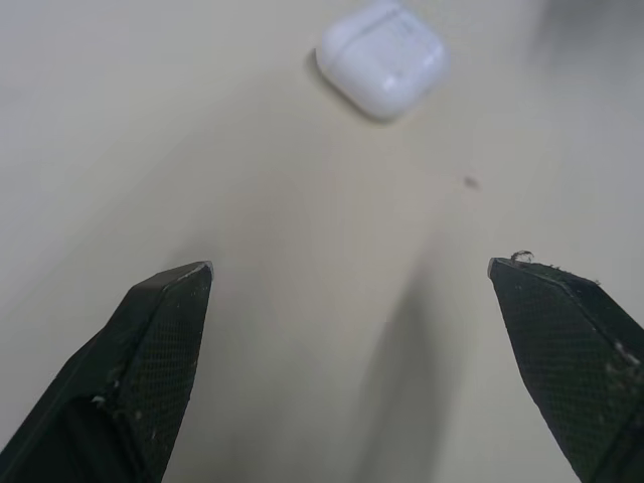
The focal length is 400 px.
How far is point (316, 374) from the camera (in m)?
0.112
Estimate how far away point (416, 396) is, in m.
0.116
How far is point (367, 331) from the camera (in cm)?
12.1
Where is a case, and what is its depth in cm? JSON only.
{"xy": [381, 56], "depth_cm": 15.6}
